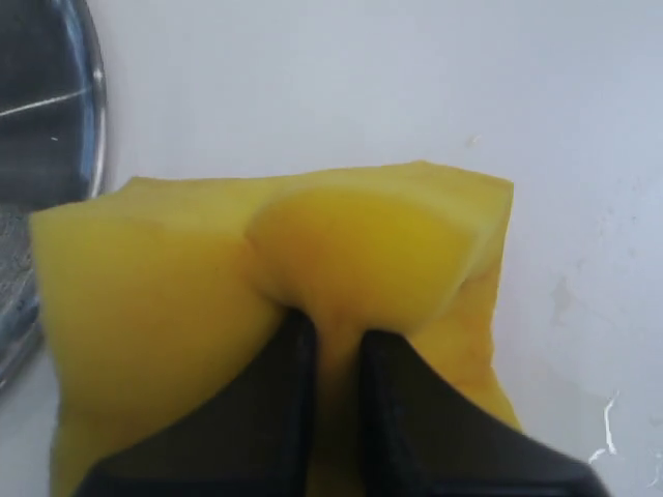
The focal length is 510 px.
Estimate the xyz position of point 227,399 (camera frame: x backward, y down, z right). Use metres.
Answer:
(-0.076, 0.025, -0.015)

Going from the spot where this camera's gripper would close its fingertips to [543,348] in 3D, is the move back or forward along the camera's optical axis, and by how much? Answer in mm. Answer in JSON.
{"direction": "forward", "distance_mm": 49}

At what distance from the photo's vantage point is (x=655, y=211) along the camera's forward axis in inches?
6.65

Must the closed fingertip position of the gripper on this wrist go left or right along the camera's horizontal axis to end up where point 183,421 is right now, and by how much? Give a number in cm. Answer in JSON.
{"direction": "left", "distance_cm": 2.1}

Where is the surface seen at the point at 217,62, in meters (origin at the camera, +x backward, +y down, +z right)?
(-0.209, -0.067, -0.046)

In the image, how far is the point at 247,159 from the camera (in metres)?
0.200

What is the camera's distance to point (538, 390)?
167 mm

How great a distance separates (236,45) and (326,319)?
0.459 feet

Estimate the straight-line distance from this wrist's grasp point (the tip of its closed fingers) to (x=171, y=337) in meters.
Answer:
0.040

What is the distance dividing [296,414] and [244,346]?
0.049 metres

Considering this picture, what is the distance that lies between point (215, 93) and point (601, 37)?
0.474 ft

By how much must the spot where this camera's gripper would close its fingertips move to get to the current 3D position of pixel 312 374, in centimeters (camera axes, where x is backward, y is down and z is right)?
(1.9, -0.5, -0.5)

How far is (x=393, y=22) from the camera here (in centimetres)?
19.7

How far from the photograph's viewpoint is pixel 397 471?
0.061 metres

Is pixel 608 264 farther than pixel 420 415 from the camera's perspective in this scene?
Yes

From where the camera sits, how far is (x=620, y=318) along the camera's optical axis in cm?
16.6

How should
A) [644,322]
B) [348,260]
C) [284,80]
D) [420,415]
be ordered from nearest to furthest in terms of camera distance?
[420,415] < [348,260] < [644,322] < [284,80]

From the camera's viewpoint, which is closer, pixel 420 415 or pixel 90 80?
pixel 420 415

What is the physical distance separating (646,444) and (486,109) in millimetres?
120

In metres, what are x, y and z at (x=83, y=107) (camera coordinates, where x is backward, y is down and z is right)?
(-0.207, -0.049, -0.099)

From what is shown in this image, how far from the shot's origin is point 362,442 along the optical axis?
0.108 m

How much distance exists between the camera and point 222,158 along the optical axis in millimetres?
202

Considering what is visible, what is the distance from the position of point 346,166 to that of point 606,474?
0.132 m

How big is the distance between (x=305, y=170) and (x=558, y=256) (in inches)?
3.72

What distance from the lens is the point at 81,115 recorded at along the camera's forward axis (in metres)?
0.207

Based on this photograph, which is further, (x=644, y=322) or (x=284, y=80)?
(x=284, y=80)

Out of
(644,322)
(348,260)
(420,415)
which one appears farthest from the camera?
(644,322)
